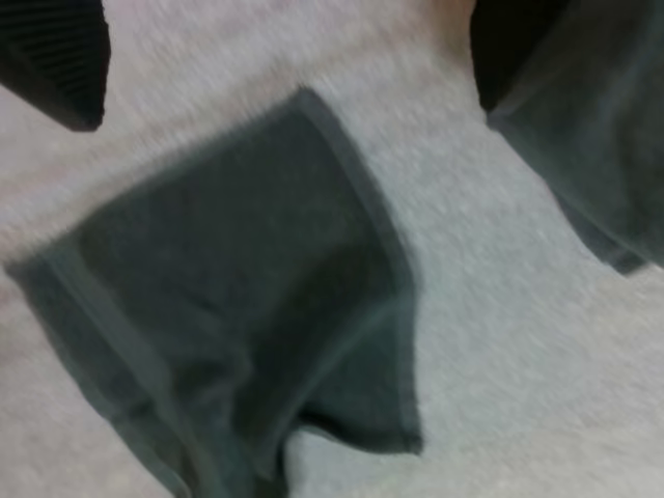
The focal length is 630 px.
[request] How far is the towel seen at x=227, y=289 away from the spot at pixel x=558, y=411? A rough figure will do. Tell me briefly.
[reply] approx 10 inches
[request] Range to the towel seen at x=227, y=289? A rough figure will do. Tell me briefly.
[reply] About 18 inches from the camera.
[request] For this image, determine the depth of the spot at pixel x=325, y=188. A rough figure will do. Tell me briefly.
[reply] It's 17 inches away.
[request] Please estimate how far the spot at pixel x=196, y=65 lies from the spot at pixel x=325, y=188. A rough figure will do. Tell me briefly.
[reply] approx 4 inches
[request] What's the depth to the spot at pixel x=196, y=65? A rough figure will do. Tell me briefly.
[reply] Roughly 16 inches.
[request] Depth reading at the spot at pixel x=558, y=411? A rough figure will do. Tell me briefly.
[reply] Close to 18 inches.
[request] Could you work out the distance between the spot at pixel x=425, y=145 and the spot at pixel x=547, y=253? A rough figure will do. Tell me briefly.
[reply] Looks like 4 inches.
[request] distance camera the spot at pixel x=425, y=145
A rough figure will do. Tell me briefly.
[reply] Estimated at 16 inches.
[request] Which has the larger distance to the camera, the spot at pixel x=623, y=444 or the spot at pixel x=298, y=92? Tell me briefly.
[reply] The more distant is the spot at pixel x=623, y=444.
